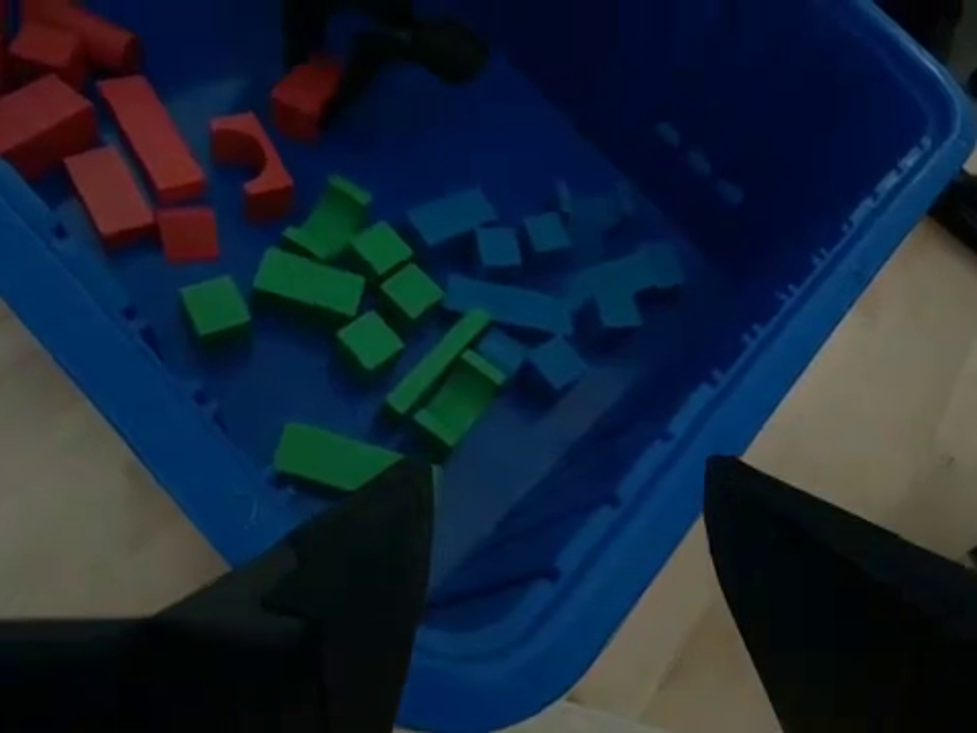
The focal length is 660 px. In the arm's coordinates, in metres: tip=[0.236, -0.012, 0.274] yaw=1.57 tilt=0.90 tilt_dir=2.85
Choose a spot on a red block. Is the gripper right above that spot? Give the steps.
Red block: at (176, 176)
Spot straight below the gripper: (353, 651)
Gap right in the picture ≈ -0.140 m
Gap up in the picture ≈ 0.257 m
Picture right, in the arm's axes = (cos(yaw), sin(yaw)) = (cos(1.57), sin(1.57)) = (0.001, 1.000)
Picture up, in the arm's axes = (-sin(yaw), cos(yaw)) = (-1.000, 0.001)
Move = gap right × picture right + gap up × picture up = -0.140 × (0.001, 1.000) + 0.257 × (-1.000, 0.001) = (-0.257, -0.140) m
Goal = tip + move = (0.236, -0.012) + (-0.257, -0.140) = (-0.021, -0.152) m
Distance to move = √((-0.257)² + (-0.140)²) = 0.293 m
Lined up (within 0.02 m)? 0.293 ≥ 0.02, so no
